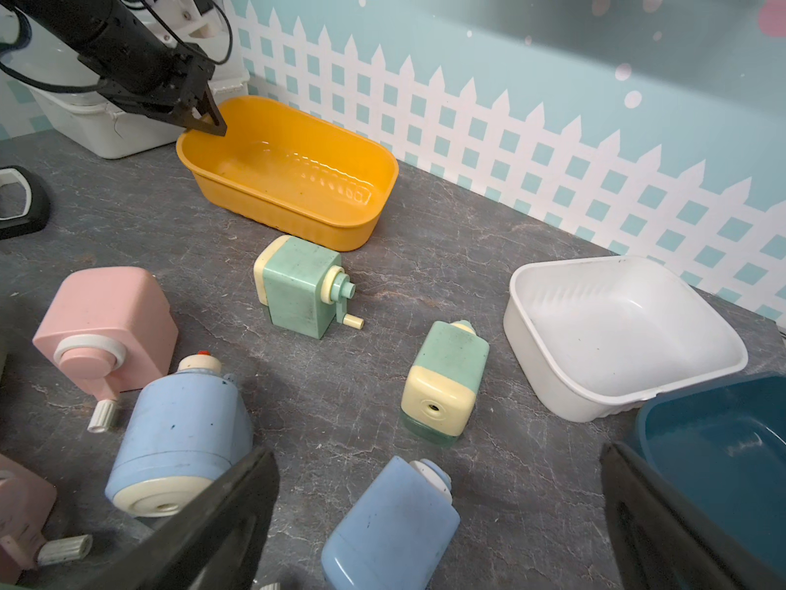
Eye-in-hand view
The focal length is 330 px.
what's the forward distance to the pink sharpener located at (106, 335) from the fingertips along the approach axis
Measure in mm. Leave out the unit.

127

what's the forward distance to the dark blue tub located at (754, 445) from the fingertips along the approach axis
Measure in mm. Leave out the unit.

183

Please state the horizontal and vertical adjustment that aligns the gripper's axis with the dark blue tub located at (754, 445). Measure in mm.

right 338, down 211

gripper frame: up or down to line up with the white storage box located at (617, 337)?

down

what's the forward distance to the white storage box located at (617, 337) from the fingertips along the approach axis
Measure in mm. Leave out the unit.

290

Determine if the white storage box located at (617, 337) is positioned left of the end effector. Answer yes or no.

no

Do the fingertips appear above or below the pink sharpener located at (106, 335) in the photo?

below

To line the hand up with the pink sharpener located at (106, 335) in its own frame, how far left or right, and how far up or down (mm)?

left 232, down 44

